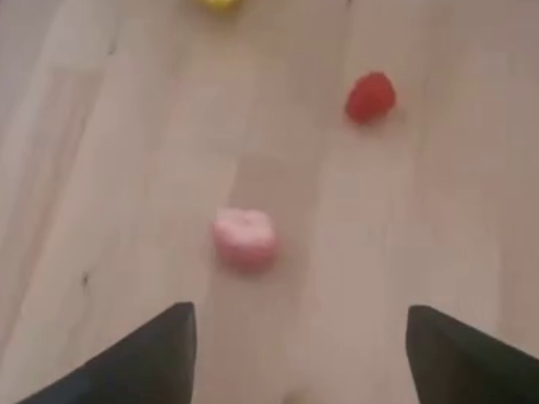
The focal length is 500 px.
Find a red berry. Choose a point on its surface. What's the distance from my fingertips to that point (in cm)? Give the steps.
Where the fingertips would meet: at (308, 333), depth ~ 10.9 cm
Red berry: at (372, 101), depth ~ 26.5 cm
Forward = object depth - fingertip depth = 26.5 - 10.9 = 15.6 cm
Right of the fingertips ~ 5.0 cm
Down from the fingertips ~ -9.8 cm
Distance = sqrt(forward**2 + right**2 + down**2) = sqrt(15.6**2 + 5.0**2 + (-9.8)**2) = 19.1 cm
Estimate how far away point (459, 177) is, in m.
0.26
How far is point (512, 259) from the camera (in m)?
0.25
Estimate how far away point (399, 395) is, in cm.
23.2
